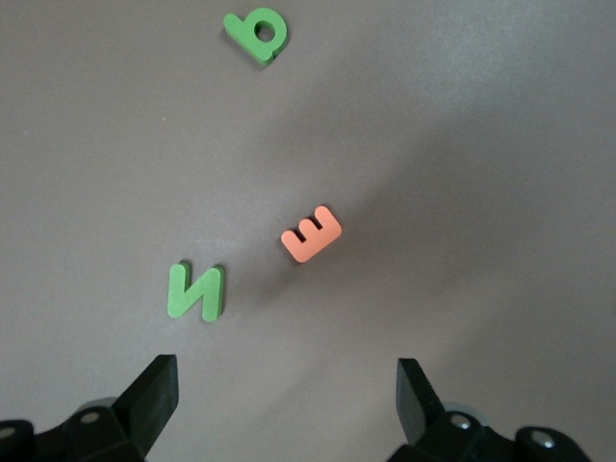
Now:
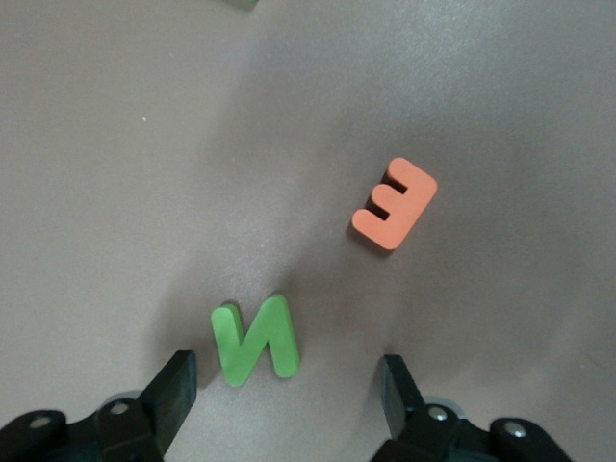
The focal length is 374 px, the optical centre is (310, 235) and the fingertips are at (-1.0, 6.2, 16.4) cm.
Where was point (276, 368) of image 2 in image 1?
[203, 313]
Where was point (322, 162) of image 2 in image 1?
[276, 190]
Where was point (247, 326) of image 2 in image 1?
[193, 281]
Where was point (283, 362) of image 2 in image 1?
[209, 311]
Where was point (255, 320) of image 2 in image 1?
[199, 279]
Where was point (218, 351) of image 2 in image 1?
[168, 292]
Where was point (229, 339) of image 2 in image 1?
[178, 286]
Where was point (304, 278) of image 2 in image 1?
[239, 262]
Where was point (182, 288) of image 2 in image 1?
[156, 242]
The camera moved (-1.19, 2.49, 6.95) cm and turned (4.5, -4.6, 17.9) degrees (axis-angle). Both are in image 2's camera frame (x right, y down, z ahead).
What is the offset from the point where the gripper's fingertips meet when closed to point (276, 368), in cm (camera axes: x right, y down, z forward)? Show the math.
In image 1: (203, 313)
Lens distortion: small
With the camera's turn undone = (203, 313) rotated by (-4.5, 4.6, -17.9) degrees = (266, 367)
Shift in x = 266 - 276 = -10 px
Pixels from centre = 266 - 310 = -44 px
Depth = (focal length * move right - pixels from centre * move ahead) / shift = (374 * (-1.19) - (-44) * 6.95) / (-10) = (-445.06 - (-305.8)) / (-10) = -139.26 / (-10) = 13.9 cm
Right of the camera = (x - centre x) * depth / focal length = (276 - 310) * 13.9 / 374 = -1.3 cm
Down from the camera = (y - centre y) * depth / focal length = (368 - 235) * 13.9 / 374 = 4.9 cm
From the fingertips = (right, down, depth) - fingertips = (-1.3, 4.9, 13.9) - (-1.0, 6.2, 16.4) = (-0.3, -1.3, -2.5) cm
Between the fingers? maybe
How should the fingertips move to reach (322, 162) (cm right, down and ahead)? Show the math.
In image 1: (276, 190)
Lens distortion: small
With the camera's turn undone = (276, 190) rotated by (-4.5, 4.6, -17.9) degrees = (298, 227)
Shift in y = 227 - 162 = 65 px
Pixels from centre = 227 - 235 = -8 px
Depth = (focal length * move down - pixels from centre * move ahead) / shift = (374 * 2.49 - (-8) * 6.95) / 65 = (931.26 - (-55.6)) / 65 = 986.86 / 65 = 15.2 cm
Right of the camera = (x - centre x) * depth / focal length = (322 - 310) * 15.2 / 374 = 0.5 cm
Down from the camera = (y - centre y) * depth / focal length = (162 - 235) * 15.2 / 374 = -3.0 cm
From the fingertips = (right, down, depth) - fingertips = (0.5, -3.0, 15.2) - (-1.0, 6.2, 16.4) = (1.5, -9.2, -1.2) cm
Between the fingers? no
